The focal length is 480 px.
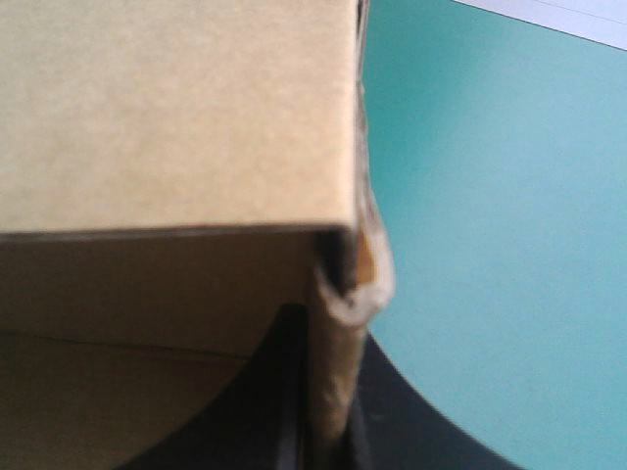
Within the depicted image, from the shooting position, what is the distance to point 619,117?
364mm

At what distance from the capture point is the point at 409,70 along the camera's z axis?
15.57 inches

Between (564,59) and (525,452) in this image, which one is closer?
(525,452)

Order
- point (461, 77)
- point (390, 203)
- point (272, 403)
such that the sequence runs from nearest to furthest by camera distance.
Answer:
point (272, 403), point (390, 203), point (461, 77)

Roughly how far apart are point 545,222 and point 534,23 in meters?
0.232

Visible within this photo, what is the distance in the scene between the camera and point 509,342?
10.12 inches

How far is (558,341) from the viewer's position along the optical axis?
0.258 m

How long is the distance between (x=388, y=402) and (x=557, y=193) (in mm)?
287

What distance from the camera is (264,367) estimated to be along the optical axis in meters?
0.088

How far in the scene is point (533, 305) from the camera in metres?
0.270

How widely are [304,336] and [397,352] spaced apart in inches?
6.54

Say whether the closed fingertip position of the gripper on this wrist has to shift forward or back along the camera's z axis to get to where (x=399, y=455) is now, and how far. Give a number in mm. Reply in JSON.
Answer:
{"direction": "back", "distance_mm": 60}

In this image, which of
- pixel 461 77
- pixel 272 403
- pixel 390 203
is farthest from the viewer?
pixel 461 77

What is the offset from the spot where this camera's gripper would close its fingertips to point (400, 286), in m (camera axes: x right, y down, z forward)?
(0.049, 0.010, 0.154)

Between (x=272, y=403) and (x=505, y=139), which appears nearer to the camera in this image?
(x=272, y=403)

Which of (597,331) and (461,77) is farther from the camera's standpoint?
(461,77)

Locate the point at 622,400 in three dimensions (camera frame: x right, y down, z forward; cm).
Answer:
(15.2, 9.3, 23.9)

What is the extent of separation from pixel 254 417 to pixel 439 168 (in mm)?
283

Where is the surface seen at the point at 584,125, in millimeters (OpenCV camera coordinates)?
(199, -63, 358)

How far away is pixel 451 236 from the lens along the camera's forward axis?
11.72 inches

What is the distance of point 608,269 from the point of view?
0.933ft

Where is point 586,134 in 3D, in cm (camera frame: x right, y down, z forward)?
(19.8, -5.6, 35.3)

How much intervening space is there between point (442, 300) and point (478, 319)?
0.069 feet

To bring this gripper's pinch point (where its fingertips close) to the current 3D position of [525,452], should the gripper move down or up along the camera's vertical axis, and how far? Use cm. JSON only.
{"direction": "down", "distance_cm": 7.9}

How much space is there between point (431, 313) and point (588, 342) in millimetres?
81

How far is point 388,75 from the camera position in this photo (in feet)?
1.281

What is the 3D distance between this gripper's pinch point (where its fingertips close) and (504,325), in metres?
0.176
